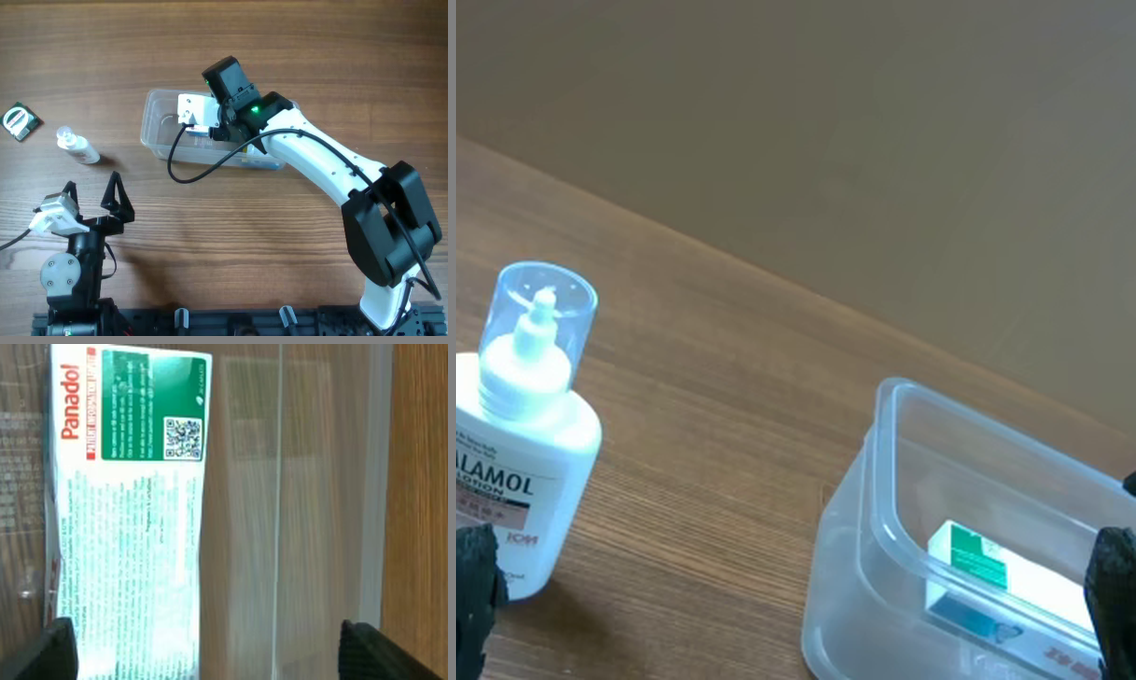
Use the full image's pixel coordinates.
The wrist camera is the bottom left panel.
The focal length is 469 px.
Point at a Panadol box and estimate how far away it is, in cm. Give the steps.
Pixel: (130, 501)
Edges: (46, 526), (200, 531)
Apparent size = sqrt((200 - 46)^2 + (531 - 526)^2) = 154 px
Actual size ≈ 4.9 cm
Depth = focal length * actual size / apparent size = 469 * 4.9 / 154 = 14.9 cm
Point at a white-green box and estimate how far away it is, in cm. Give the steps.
Pixel: (130, 545)
Edges: (48, 526), (199, 531)
Apparent size = sqrt((199 - 48)^2 + (531 - 526)^2) = 151 px
Actual size ≈ 4.8 cm
Depth = focal length * actual size / apparent size = 469 * 4.8 / 151 = 14.9 cm
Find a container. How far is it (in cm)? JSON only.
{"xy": [341, 429], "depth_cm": 22.9}
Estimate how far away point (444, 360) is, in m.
0.261
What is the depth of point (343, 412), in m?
0.229
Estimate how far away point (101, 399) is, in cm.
14.1
